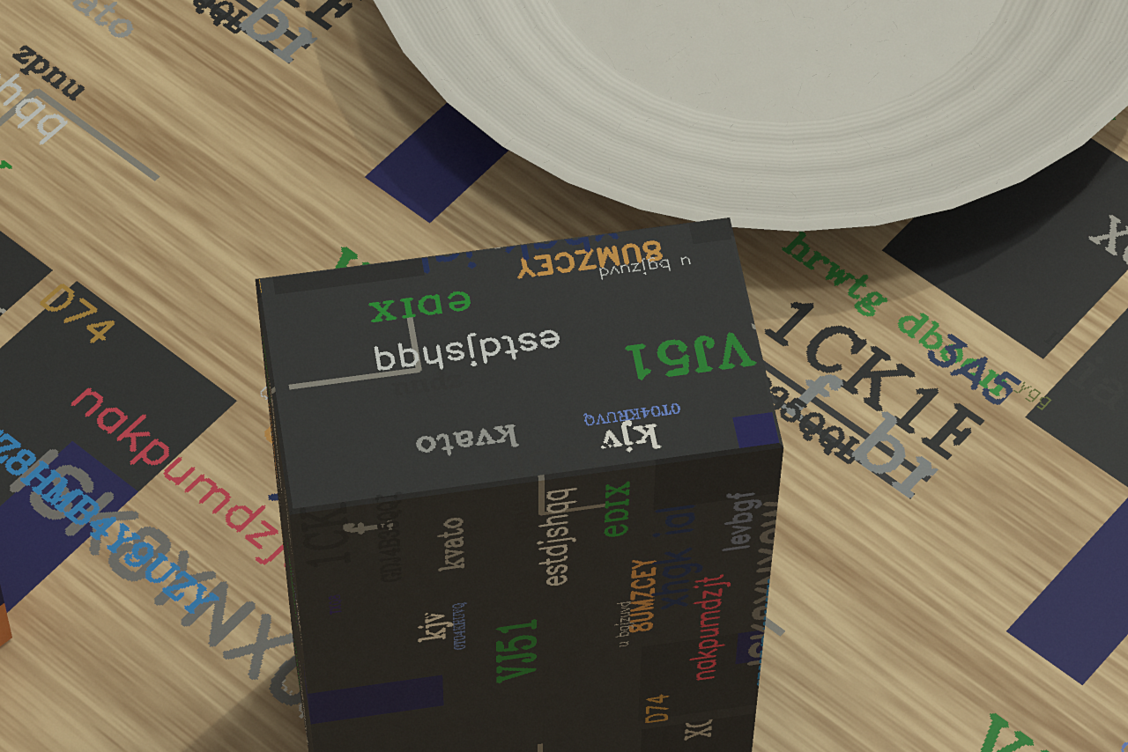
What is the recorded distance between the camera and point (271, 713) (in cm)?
91.1

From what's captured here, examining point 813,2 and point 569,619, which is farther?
point 813,2

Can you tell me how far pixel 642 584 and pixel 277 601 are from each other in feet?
0.51

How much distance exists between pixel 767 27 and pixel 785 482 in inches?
5.63

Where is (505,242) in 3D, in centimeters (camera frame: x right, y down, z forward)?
(-1.5, -3.5, 98.9)

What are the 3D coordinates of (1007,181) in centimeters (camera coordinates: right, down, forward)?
(11.4, -5.0, 97.3)

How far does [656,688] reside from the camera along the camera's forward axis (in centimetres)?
84.2

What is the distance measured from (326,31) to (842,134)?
0.473ft

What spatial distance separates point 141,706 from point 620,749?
0.411 feet

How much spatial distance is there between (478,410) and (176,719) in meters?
0.18

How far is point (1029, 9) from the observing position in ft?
3.37

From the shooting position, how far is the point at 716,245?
0.79 meters

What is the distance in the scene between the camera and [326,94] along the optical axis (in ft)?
3.33

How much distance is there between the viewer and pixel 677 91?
3.321 ft

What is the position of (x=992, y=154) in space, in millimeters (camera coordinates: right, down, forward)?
(112, -58, 984)

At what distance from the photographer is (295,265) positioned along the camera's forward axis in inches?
38.77

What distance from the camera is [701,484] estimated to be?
772 mm

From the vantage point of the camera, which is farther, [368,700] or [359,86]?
[359,86]

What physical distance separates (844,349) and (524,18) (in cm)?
13.2

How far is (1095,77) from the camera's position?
998 millimetres
